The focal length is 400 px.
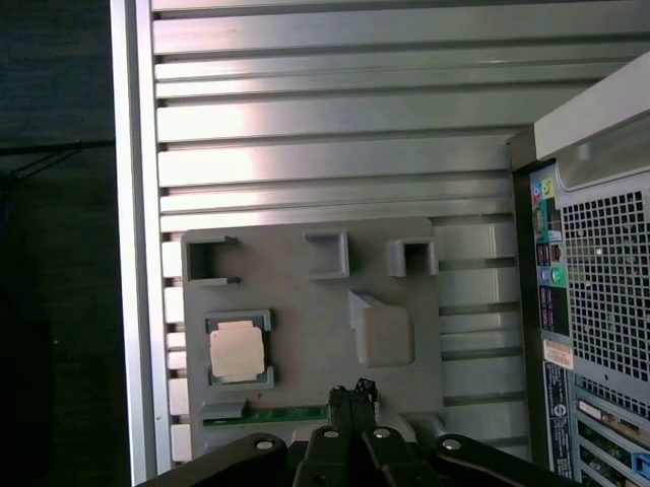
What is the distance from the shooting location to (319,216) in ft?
1.166

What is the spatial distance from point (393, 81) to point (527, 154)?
131mm

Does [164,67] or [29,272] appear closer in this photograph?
[164,67]

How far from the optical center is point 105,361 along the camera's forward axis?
1.167 metres

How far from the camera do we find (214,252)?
1.140 feet

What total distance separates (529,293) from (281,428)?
0.239 meters

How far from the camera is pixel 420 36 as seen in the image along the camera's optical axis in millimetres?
360

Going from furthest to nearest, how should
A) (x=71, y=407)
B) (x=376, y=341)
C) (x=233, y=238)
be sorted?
(x=71, y=407) → (x=233, y=238) → (x=376, y=341)

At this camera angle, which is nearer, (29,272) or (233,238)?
(233,238)

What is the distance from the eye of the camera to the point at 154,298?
35.1 centimetres

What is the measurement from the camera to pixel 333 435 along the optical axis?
0.359 ft

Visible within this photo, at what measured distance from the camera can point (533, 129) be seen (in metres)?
0.304

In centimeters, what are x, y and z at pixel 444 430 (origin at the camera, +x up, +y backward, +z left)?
(-14.4, -31.6, -9.5)

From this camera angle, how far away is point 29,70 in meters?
1.213

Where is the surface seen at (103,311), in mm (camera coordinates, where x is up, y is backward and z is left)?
(-186, -1174, 648)

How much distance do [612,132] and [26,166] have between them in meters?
1.294

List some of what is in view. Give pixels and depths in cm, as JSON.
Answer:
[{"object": "grey fixture", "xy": [306, 305], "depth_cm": 34.6}]

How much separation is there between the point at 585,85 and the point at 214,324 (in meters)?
0.390
